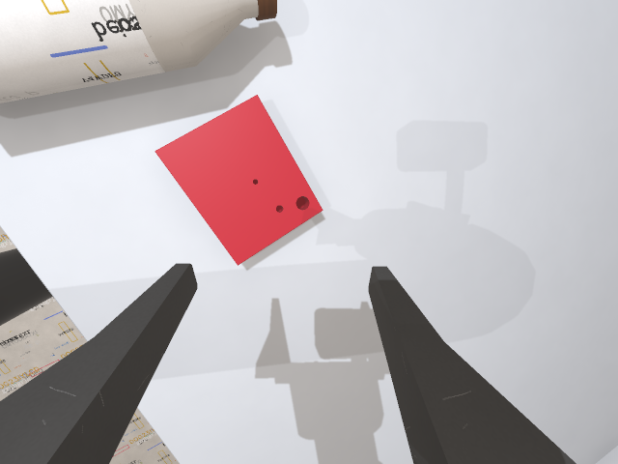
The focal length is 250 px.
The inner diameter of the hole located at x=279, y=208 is 6 millimetres.
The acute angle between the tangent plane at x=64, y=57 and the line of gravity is 31°.
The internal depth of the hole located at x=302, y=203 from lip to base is 16 millimetres.
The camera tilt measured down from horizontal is 73°.
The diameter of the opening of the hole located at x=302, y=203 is 12 millimetres.
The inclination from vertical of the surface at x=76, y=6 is 65°.
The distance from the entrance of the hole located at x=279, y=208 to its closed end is 8 millimetres.
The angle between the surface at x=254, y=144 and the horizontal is 0°.
